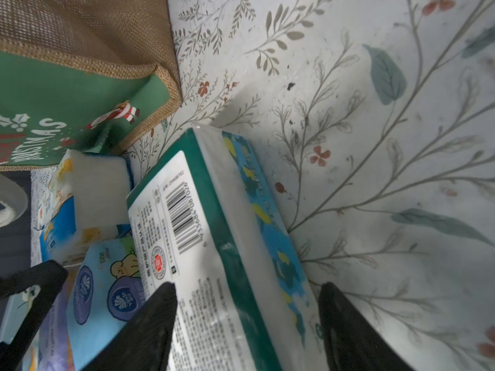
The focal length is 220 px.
- Relative to my gripper, is the canvas bag at (59, 71) on the left or the right?
- Left
- Along the gripper's pointing direction, would the cartoon-printed pack at (81, 212) lie beyond a 5.8 centimetres advance?
- Yes
- What is the depth gap between the gripper fingertips and the canvas bag at (59, 71), along the approach direction only, in centimetres? Round it.
- 11 centimetres
- Which way must you shift to be aligned with the cartoon-printed pack at (81, 212): left or right?
- Left
- Gripper vs the canvas bag at (59, 71) in the camera picture: move up or move down to point straight at it?
- Up
